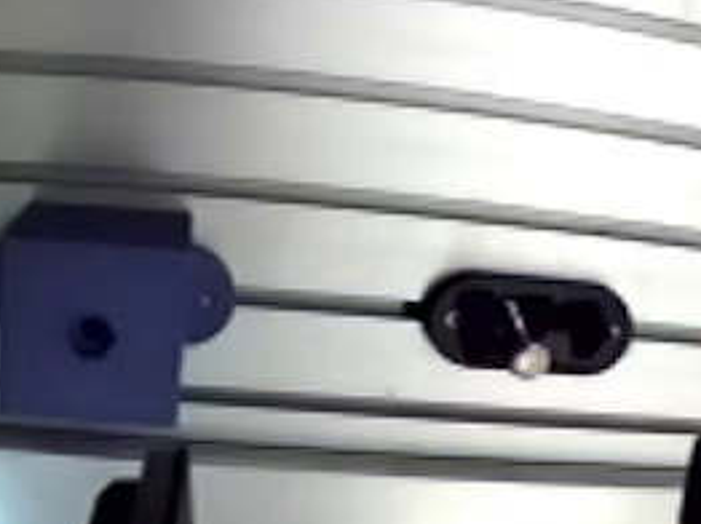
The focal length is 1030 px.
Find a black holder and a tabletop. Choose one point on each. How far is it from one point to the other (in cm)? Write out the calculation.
Black holder: pixel (595, 324), depth: about 45.8 cm
Tabletop: pixel (472, 49), depth: about 44.2 cm
Difference across the image: about 13.7 cm
Depth difference = 45.8 - 44.2 = 1.6 cm
Distance = sqrt(difference across the image^2 + depth difference^2) = sqrt(13.7^2 + 1.6^2) = 13.8 cm
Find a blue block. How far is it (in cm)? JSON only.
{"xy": [36, 364], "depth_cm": 40.6}
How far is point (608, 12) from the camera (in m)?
0.443
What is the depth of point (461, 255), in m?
0.473
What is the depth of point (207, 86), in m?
0.441
